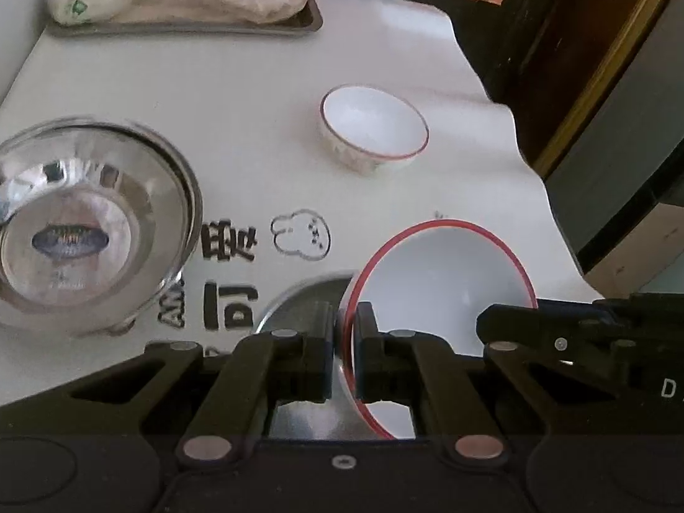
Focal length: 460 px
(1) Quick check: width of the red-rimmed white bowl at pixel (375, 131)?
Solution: Something like 3.4 inches.
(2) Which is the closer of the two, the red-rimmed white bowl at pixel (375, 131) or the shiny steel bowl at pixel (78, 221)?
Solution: It's the shiny steel bowl.
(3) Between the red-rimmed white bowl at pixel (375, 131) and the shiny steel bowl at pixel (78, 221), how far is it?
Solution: Roughly 9.5 inches.
